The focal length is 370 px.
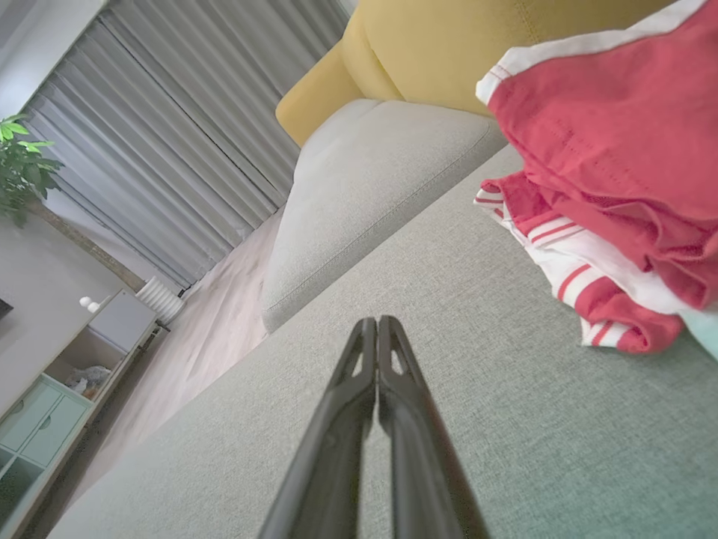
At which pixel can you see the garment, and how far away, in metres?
(650,171), 0.137 metres

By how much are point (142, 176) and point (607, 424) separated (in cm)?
407.7

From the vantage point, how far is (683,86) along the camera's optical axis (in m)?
0.147

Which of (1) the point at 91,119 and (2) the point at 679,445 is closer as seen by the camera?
(2) the point at 679,445

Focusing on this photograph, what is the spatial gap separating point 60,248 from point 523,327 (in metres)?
3.799

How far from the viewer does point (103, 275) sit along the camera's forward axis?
10.387 feet

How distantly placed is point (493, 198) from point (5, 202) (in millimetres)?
3655

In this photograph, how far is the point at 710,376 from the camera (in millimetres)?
124

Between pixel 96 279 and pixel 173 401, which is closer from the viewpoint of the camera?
pixel 173 401

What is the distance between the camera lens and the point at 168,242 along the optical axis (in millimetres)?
3780

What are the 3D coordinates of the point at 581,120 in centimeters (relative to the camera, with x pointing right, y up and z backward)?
(9.9, 6.6, -16.3)

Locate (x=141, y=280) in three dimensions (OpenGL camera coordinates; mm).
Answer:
(-1870, -98, -3237)

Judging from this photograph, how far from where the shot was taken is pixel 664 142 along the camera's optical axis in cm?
13.7

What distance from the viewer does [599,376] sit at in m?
0.149

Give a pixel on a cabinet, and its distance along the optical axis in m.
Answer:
(44,404), 1.895 m

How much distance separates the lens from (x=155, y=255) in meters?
3.816

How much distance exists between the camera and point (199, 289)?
3453mm

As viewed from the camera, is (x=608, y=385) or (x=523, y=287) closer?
(x=608, y=385)

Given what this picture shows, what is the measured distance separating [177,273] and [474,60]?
154.00 inches
